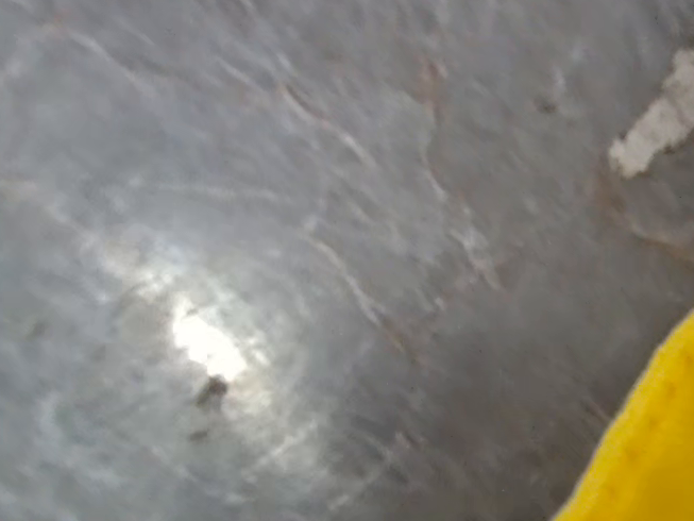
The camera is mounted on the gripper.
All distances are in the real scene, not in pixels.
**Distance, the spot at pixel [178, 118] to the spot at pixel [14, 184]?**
18 mm.

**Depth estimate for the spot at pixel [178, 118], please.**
84 mm.

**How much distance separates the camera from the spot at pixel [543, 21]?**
75 mm.

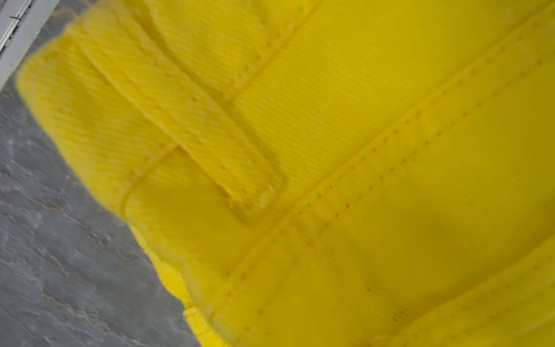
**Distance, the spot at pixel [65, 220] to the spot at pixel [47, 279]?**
26 mm.

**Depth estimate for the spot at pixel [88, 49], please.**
116 mm.

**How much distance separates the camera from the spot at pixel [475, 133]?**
99 mm.

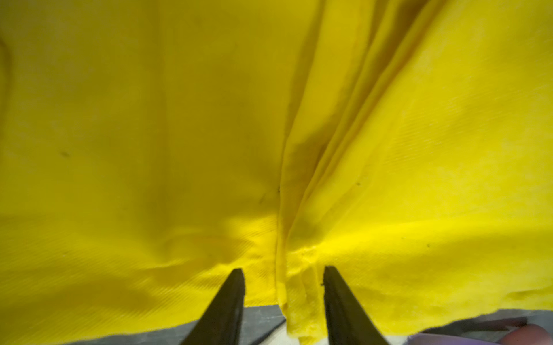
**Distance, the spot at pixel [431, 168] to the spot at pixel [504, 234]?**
85 mm.

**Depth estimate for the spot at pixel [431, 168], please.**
95 mm.

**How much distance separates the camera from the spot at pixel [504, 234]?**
124 mm.

